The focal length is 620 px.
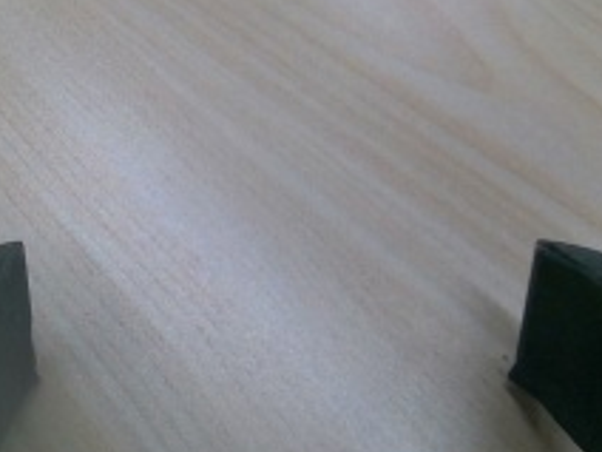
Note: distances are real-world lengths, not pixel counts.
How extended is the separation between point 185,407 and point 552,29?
115mm

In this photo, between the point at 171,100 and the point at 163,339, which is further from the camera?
the point at 171,100

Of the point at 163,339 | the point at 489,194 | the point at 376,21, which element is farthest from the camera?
the point at 376,21

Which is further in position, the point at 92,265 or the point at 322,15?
the point at 322,15

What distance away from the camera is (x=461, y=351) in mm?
108

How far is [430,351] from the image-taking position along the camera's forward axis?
4.23 inches

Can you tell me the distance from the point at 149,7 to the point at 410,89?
0.062 m

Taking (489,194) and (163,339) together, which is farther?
(489,194)

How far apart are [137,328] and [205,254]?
1.8cm

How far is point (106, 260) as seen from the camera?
10.9cm

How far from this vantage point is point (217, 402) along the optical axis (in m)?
0.100

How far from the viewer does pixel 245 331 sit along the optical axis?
4.17 inches

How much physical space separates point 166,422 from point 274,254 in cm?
3.5

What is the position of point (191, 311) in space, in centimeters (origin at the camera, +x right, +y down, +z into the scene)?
(-1.9, 1.5, 10.7)

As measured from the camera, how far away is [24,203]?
113mm

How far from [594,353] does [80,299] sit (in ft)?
0.258

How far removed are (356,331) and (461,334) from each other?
0.059ft

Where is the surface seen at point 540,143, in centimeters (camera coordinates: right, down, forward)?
(4.7, -1.6, 13.1)

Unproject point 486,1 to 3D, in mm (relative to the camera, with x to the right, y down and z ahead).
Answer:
(42, -52, 150)

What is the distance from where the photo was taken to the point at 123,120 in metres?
0.125

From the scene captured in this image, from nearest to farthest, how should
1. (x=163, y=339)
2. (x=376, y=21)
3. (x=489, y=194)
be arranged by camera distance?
(x=163, y=339) → (x=489, y=194) → (x=376, y=21)

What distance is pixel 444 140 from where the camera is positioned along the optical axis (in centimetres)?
13.0

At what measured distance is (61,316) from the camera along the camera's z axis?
0.103 meters
